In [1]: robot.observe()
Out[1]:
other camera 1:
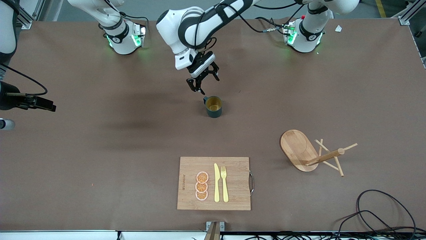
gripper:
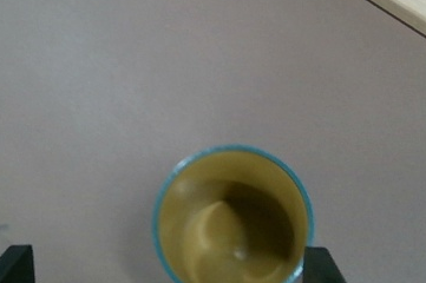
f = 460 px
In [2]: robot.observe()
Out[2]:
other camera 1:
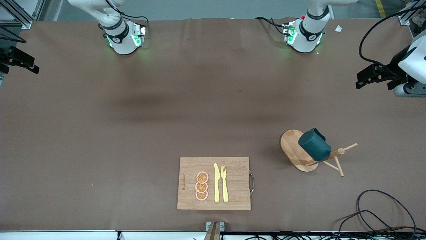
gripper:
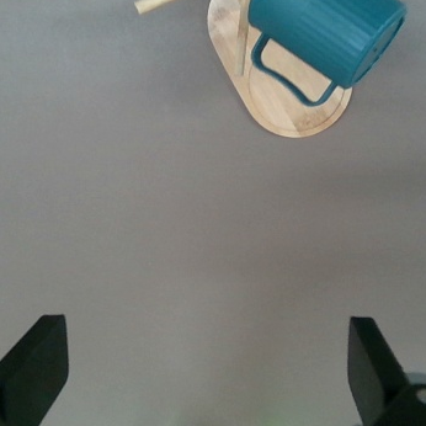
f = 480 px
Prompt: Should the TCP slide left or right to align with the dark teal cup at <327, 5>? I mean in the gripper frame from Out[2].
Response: Right

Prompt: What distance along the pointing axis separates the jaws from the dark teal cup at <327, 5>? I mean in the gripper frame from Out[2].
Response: 179 mm

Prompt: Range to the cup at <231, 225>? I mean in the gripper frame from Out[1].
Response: 320 mm

